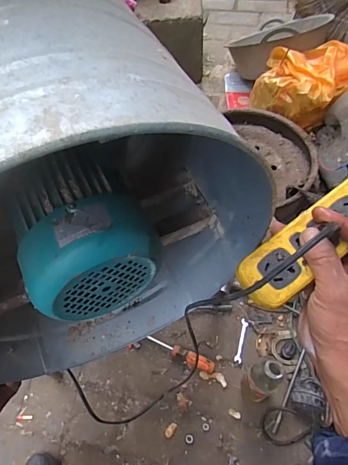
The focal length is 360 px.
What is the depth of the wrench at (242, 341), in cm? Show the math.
Edge pixels: (245, 318), (237, 365)
Physical span across the line of sight: about 12.0 cm
Span in the image = sqrt((245 - 237)^2 + (365 - 318)^2) = 48 px
Depth = focal length * physical span / span in the image = 360 * 12.0 / 48 = 90.0 cm
